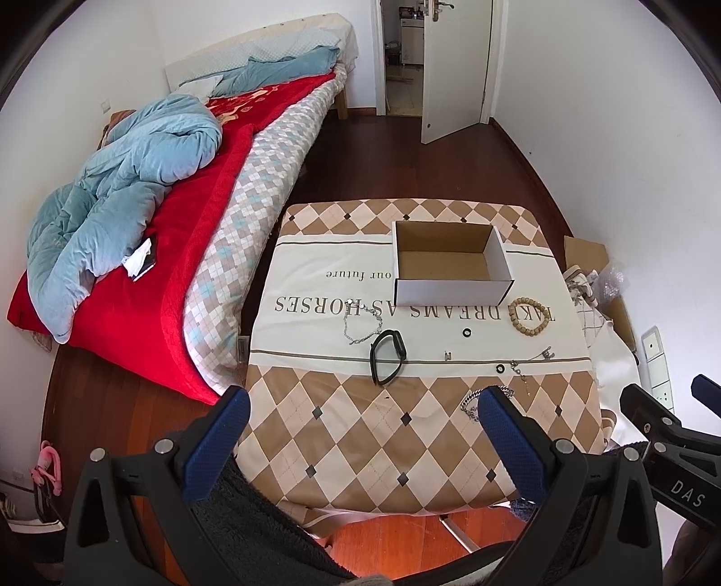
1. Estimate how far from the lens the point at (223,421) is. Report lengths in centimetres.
8.2
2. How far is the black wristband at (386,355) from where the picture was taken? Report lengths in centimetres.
40.1
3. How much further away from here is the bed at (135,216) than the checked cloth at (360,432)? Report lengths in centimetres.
14.4
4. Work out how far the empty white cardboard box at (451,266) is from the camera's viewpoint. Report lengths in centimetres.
47.6
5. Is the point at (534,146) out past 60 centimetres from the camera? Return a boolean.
true
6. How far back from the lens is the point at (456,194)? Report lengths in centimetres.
129.1
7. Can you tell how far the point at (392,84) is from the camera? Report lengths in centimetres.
251.0
